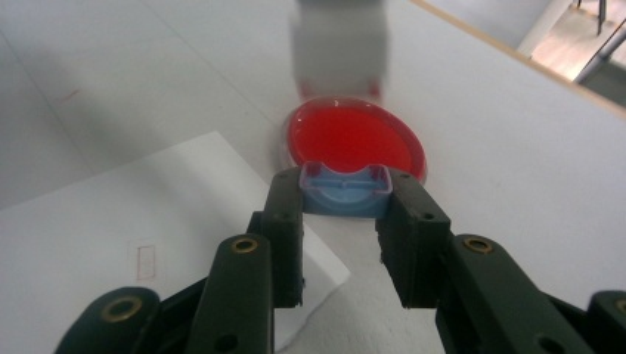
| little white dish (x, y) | can't see any little white dish |
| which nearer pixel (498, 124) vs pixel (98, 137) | pixel (98, 137) |
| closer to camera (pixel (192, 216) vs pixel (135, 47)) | pixel (192, 216) |
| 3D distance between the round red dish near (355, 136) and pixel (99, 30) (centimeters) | 18.3 |
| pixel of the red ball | not in the image |
